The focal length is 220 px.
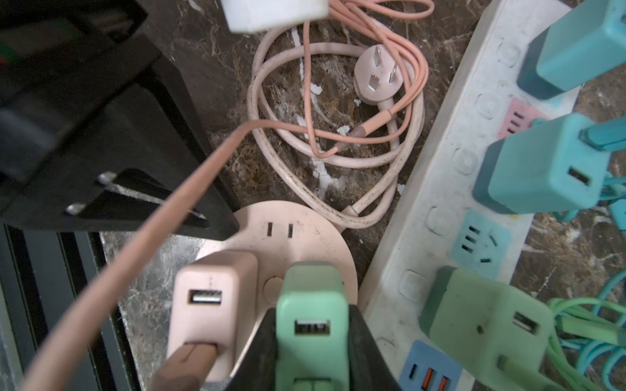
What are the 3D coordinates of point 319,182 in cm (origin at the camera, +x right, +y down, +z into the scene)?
(0.5, -0.7, 16.7)

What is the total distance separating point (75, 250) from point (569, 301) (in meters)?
0.32

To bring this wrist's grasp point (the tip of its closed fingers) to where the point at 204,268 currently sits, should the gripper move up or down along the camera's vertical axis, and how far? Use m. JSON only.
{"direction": "up", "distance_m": 0.020}

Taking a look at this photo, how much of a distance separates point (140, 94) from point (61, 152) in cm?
2.8

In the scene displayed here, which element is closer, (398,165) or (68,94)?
(68,94)

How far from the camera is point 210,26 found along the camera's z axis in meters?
0.17

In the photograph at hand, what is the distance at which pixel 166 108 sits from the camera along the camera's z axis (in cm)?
9.6

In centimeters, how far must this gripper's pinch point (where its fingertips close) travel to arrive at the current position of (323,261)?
4.0

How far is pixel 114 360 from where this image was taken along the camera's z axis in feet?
0.48

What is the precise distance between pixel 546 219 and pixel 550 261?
0.03m

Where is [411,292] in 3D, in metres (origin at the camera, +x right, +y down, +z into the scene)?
(0.060, 0.057, 0.133)

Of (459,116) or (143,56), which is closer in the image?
(143,56)

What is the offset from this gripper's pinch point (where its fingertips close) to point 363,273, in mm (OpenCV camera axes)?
(39, 6, 69)

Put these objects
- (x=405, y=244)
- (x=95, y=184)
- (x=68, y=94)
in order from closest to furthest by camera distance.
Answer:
(x=68, y=94) → (x=95, y=184) → (x=405, y=244)

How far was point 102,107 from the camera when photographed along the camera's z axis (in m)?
0.06

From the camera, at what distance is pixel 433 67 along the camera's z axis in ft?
0.60

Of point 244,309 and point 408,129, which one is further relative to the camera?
point 408,129

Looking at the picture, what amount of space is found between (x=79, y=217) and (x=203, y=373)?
2.94 inches

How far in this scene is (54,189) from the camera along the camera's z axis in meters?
0.07

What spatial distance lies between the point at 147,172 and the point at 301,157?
104 mm

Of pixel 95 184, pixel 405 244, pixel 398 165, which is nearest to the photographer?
pixel 95 184

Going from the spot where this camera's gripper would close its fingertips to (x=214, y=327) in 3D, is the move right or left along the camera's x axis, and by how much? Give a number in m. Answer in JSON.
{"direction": "left", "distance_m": 0.039}

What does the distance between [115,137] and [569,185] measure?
18.0 cm

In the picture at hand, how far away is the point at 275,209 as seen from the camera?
0.442 ft

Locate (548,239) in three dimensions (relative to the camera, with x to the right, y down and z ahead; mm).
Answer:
(191, 36, 178)

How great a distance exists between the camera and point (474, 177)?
0.476ft

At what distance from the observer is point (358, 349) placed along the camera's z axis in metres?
0.07
